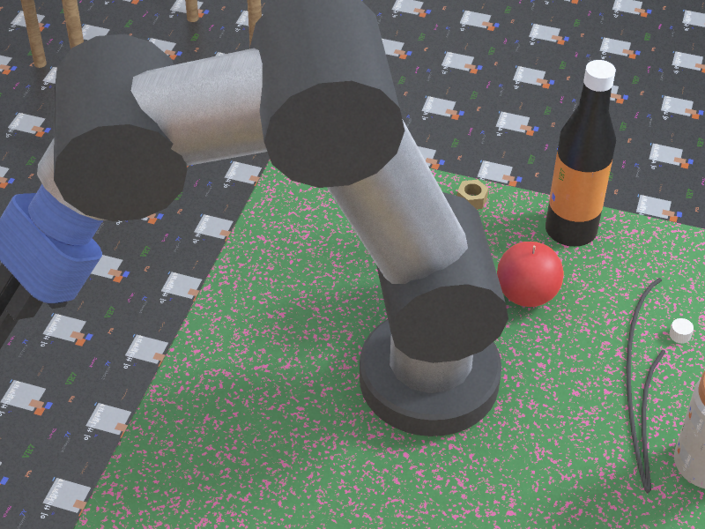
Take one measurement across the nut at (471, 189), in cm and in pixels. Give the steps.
True size ≈ 3.6 cm
Endpoints: (461, 183), (486, 200)
Size in the image = √((486 − 461)² + (200 − 183)²) = 30 px
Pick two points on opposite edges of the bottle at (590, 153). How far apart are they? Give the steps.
True size ≈ 5.8 cm
Endpoints: (558, 147), (612, 158)
Size in the image = √((612 − 558)² + (158 − 147)²) = 55 px
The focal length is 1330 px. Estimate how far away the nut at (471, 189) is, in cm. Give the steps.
Distance = focal length × true size ÷ size in the image = 1330 × 3.6 ÷ 30 = 159.6 cm
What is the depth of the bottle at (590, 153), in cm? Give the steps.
Distance = focal length × true size ÷ size in the image = 1330 × 5.8 ÷ 55 = 140.3 cm
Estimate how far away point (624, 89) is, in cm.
302.8
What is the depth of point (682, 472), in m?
1.292
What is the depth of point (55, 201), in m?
1.150
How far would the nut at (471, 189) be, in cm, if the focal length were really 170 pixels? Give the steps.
Distance = focal length × true size ÷ size in the image = 170 × 3.6 ÷ 30 = 20.4 cm
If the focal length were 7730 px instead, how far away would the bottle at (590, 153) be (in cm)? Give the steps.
Distance = focal length × true size ÷ size in the image = 7730 × 5.8 ÷ 55 = 815.2 cm
